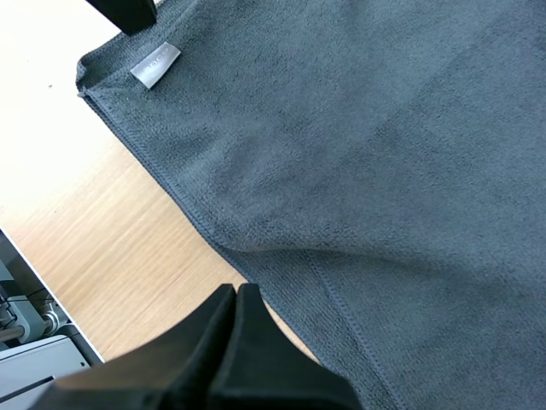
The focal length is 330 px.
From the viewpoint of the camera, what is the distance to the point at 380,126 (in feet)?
0.674

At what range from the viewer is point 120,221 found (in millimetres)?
215

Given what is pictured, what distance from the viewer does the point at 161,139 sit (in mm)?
211

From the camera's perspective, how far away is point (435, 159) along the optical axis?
20.0 cm

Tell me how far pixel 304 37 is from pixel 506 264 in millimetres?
187

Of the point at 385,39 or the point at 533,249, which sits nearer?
the point at 533,249

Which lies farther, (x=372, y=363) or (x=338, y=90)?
(x=338, y=90)

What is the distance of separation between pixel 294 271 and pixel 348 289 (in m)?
0.033

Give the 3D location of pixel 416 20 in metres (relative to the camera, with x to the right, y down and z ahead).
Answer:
(0.092, -0.122, 0.212)

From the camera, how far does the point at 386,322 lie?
0.614ft

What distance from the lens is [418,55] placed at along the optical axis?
209 mm

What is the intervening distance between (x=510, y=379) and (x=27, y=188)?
32.0 cm

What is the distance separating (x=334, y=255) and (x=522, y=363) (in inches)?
4.52

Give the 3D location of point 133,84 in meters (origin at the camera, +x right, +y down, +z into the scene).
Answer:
(-0.096, -0.084, 0.223)

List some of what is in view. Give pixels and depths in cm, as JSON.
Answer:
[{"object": "towel", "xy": [384, 127], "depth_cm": 20.5}, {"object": "label", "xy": [154, 66], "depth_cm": 22.2}]

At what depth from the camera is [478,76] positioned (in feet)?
0.671

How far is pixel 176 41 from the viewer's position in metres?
0.225
